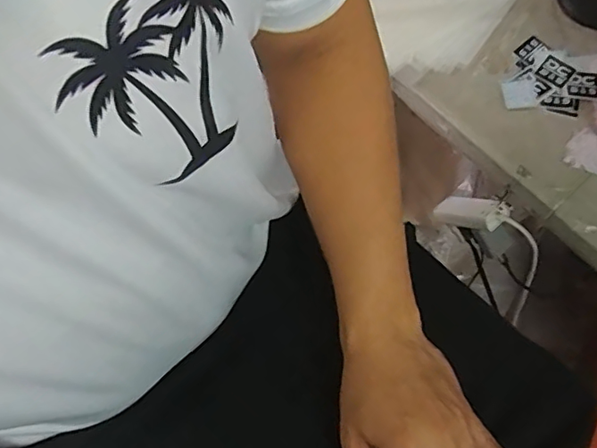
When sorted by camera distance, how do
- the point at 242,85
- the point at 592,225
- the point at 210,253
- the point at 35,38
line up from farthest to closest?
the point at 592,225 → the point at 210,253 → the point at 242,85 → the point at 35,38

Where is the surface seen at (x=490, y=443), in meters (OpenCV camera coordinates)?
(0.133, 0.152, 0.348)

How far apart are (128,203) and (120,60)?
65 millimetres

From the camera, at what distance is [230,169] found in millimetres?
283

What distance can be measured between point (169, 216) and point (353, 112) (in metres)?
0.143

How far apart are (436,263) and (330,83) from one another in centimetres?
17.6

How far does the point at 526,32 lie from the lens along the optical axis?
26.31 inches

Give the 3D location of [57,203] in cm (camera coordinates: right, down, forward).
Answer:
(-8.8, -0.7, 21.9)

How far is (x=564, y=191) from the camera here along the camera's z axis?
1.858ft

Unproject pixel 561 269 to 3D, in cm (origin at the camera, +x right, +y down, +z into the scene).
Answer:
(61.3, 10.7, 116.5)

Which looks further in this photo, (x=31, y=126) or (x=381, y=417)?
(x=381, y=417)

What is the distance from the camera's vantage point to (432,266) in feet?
1.420

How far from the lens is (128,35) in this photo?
0.196 metres

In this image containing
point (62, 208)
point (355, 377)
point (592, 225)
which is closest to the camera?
point (62, 208)

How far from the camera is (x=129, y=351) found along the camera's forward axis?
12.94 inches

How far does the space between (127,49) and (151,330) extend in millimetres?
181

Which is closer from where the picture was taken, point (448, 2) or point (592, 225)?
point (592, 225)

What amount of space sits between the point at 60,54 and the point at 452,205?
2.009 ft

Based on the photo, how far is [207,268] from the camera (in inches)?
12.89

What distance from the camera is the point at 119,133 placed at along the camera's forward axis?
212 mm

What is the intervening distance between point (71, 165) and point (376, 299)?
0.686 ft

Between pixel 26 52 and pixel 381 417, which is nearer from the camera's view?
pixel 26 52

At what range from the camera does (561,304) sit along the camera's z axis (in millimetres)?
1189
